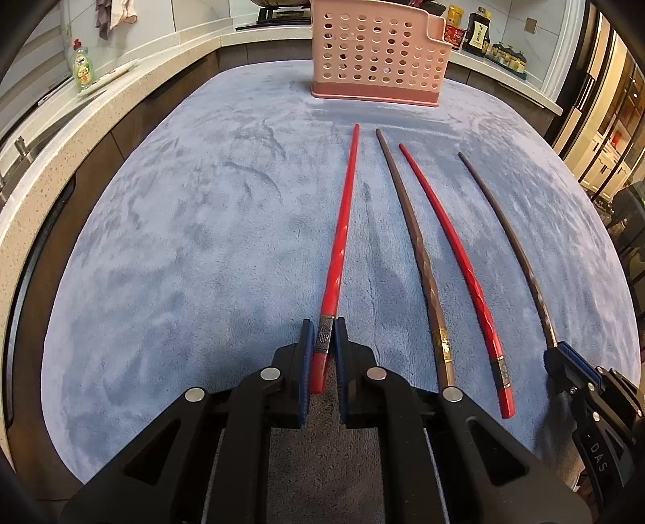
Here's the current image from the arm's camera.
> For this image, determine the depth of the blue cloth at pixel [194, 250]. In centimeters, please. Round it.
About 15 cm.
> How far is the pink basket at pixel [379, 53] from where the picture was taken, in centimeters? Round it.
About 21 cm.
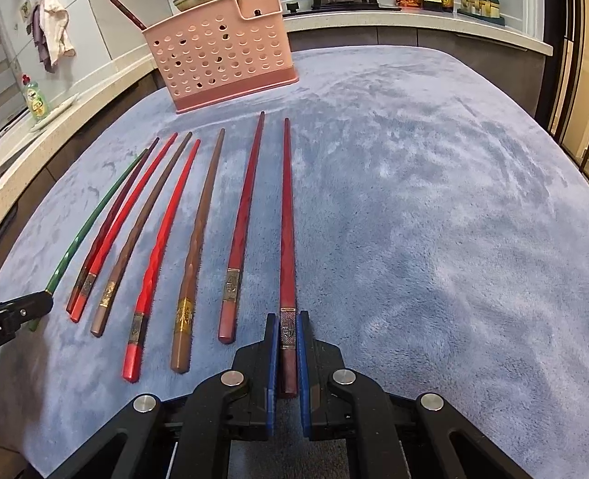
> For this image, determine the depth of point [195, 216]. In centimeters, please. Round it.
About 19 cm.
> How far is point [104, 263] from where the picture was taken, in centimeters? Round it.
About 18 cm.
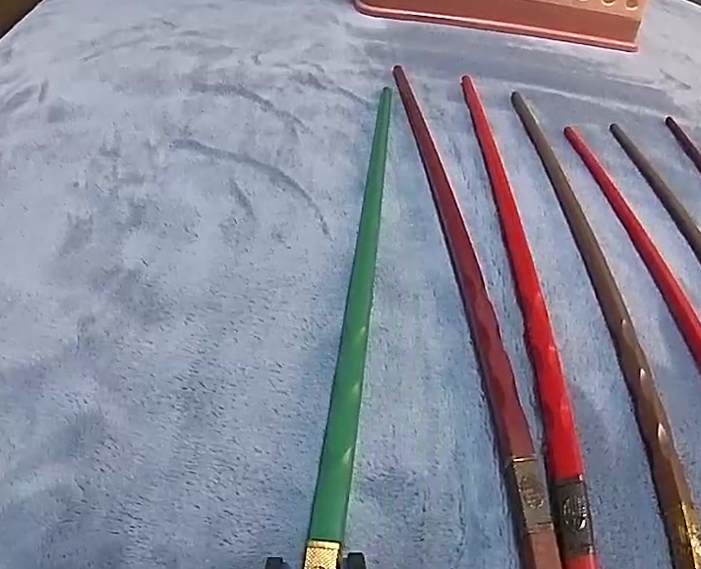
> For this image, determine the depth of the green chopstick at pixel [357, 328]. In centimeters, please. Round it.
About 16 cm.
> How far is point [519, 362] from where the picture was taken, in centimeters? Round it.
About 16 cm.
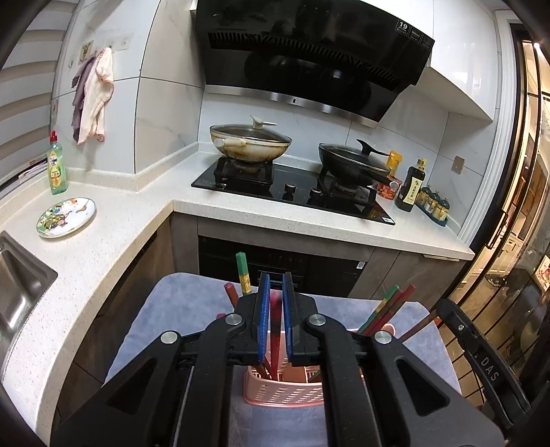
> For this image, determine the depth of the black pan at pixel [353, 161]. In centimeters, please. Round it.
About 70 cm.
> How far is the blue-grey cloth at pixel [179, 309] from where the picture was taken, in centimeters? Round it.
About 35 cm.
